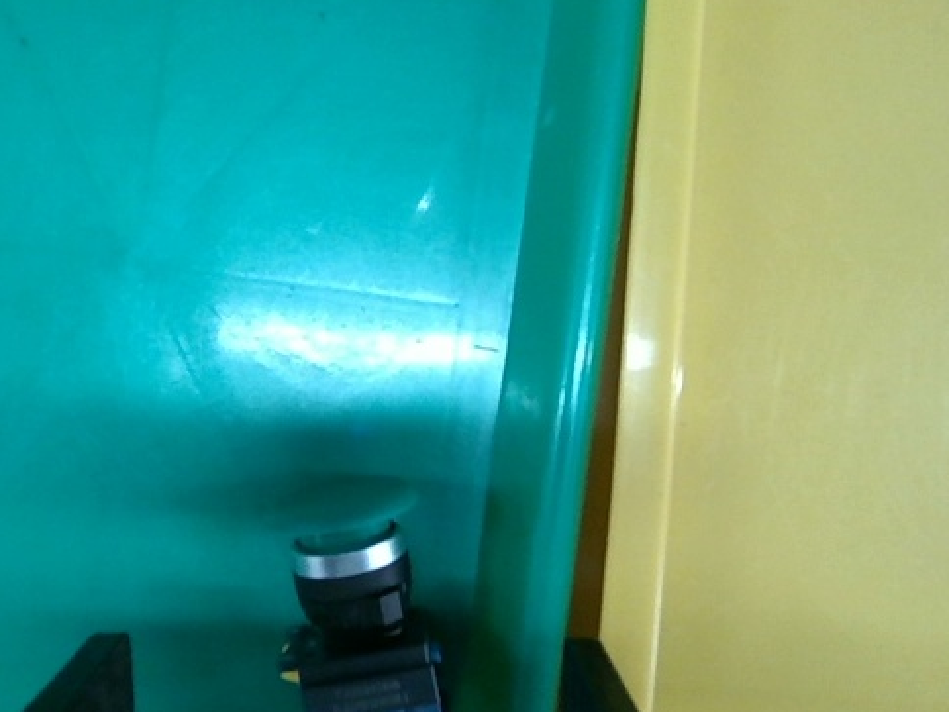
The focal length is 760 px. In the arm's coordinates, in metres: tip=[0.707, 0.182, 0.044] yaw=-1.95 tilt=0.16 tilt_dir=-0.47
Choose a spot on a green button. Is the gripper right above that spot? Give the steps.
Green button: pixel (371, 675)
Going straight down, the gripper lands at: (359, 633)
Error right in the picture ≈ 0.003 m
Error up in the picture ≈ -0.010 m
Picture right, in the arm's axes = (cos(yaw), sin(yaw)) = (cos(-1.95), sin(-1.95)) = (-0.370, -0.929)
Picture up, in the arm's axes = (-sin(yaw), cos(yaw)) = (0.929, -0.370)
Move = error right × picture right + error up × picture up = 0.003 × (-0.370, -0.929) + (-0.010) × (0.929, -0.370) = (-0.010, 0.001) m
New position = tip + move = (0.707, 0.182) + (-0.010, 0.001) = (0.697, 0.183) m
Distance to move = √((-0.010)² + 0.001²) = 0.010 m
Lined up (within 0.02 m)? 0.010 < 0.02, so yes
